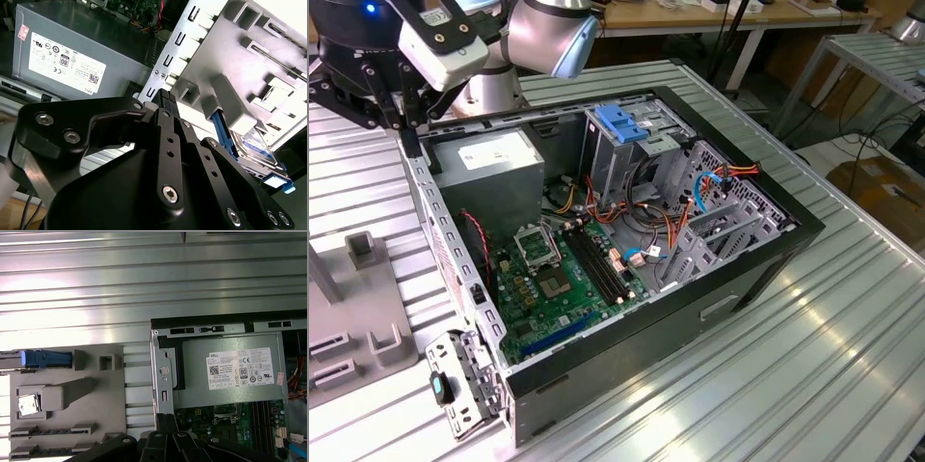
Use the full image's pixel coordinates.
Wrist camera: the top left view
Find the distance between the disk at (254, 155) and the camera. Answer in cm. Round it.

28

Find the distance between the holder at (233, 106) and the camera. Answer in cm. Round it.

27

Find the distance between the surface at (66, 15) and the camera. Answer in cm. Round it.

21

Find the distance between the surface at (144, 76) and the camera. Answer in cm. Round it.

20

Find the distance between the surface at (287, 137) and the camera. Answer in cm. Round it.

43

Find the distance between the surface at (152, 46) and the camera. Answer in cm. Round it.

26

